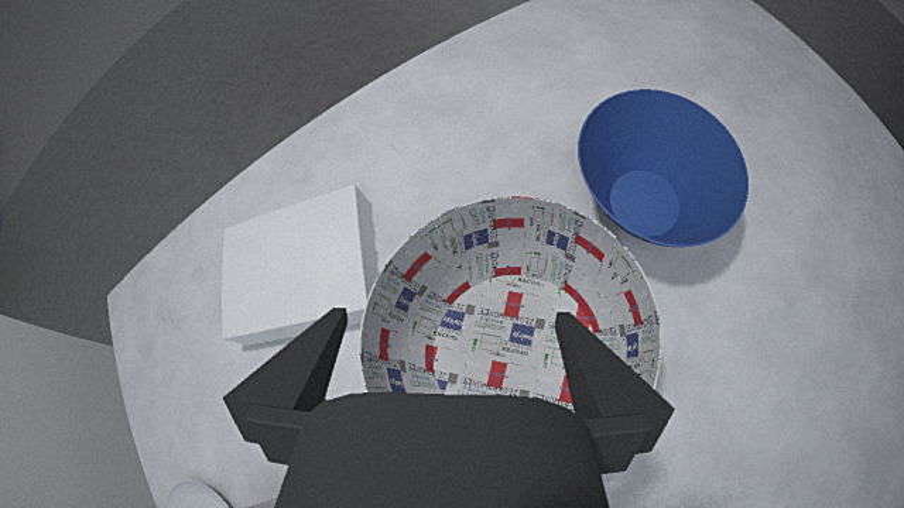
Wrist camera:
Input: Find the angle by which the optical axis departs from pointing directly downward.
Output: 22 degrees
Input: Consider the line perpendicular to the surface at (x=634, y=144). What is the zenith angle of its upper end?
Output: 62 degrees
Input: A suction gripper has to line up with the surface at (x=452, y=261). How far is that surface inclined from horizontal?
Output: 74 degrees
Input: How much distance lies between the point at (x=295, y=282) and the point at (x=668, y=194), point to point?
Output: 36.6 cm
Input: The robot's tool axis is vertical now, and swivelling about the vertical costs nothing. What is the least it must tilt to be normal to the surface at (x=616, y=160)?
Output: 61 degrees
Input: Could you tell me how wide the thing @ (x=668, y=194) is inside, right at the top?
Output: 14.7 cm
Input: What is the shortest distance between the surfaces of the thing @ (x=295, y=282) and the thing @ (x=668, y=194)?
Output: 19.6 cm
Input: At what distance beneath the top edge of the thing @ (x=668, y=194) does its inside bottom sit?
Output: 7.7 cm
